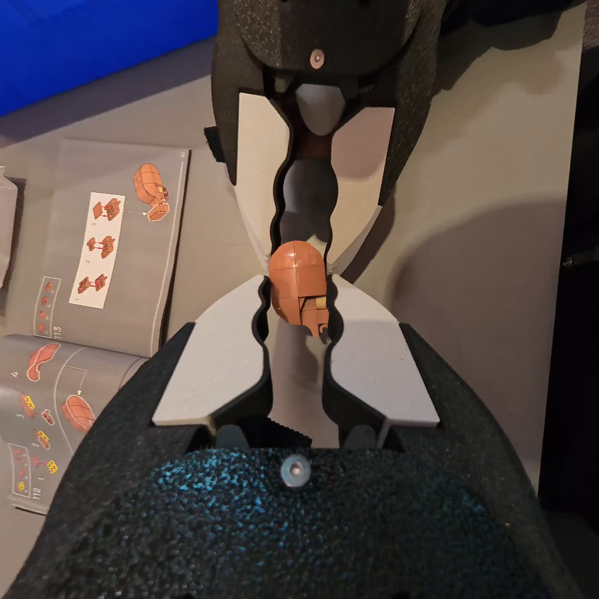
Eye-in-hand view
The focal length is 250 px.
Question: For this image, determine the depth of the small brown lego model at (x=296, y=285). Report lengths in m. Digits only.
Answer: 0.138

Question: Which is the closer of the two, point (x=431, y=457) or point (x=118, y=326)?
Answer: point (x=431, y=457)

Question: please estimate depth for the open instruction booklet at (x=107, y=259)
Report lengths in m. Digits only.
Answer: 0.223

